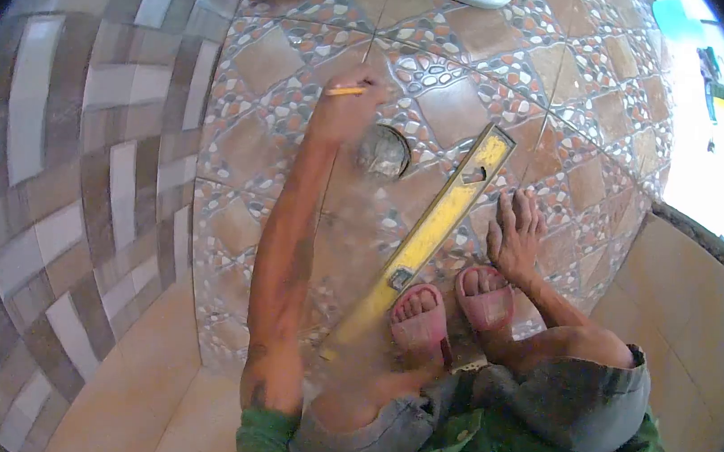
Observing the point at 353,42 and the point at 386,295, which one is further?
the point at 386,295

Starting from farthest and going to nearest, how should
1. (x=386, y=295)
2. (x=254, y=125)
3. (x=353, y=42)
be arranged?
(x=386, y=295)
(x=254, y=125)
(x=353, y=42)

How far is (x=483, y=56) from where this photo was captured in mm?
333

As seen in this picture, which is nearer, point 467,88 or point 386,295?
point 467,88

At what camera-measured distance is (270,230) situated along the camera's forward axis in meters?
0.312

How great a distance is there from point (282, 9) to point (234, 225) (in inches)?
15.34

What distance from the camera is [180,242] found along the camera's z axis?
44.6 centimetres

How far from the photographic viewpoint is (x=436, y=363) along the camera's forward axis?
54.4 cm

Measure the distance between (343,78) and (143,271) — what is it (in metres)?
0.418

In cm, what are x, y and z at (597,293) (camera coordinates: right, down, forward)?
(61.0, 16.2, 50.0)

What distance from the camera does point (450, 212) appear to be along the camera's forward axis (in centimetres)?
42.2

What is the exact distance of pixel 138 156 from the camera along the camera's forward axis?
0.267m

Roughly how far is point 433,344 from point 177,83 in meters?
0.657

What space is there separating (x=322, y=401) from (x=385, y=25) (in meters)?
0.828

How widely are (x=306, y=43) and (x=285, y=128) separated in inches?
5.53

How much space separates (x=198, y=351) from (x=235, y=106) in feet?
2.135

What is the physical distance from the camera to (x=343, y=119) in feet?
0.985

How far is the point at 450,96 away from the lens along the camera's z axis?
1.201 ft

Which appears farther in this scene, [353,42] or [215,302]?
[215,302]

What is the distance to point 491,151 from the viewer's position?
37.9cm

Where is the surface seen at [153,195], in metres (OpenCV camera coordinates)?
(-0.313, -0.050, 0.327)

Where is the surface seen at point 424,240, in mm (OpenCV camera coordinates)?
(103, 23, 450)

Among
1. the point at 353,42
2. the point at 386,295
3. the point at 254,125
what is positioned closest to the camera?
the point at 353,42
